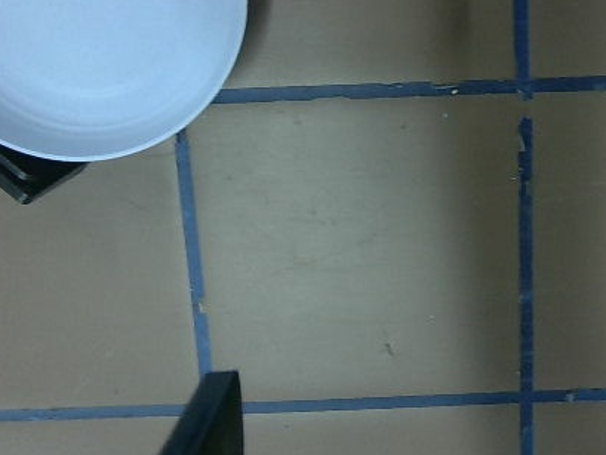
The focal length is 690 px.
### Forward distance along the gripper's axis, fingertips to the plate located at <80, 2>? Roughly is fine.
About 0.29 meters

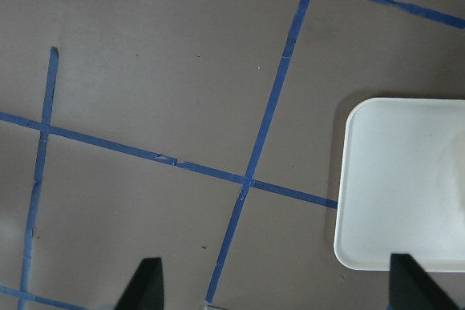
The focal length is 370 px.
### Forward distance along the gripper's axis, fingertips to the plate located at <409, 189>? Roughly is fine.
About 0.29 meters

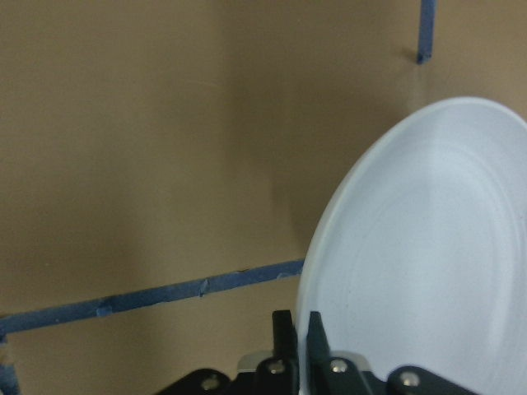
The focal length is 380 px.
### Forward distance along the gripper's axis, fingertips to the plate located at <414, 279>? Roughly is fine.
About 0.04 meters

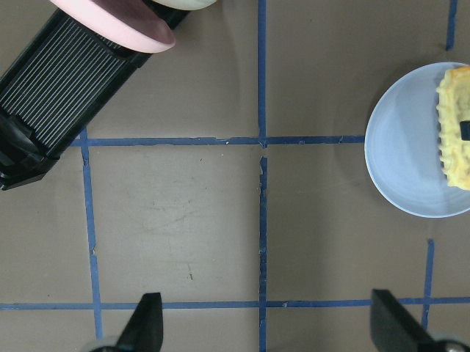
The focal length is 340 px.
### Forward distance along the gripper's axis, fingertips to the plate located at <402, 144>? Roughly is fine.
About 0.31 meters

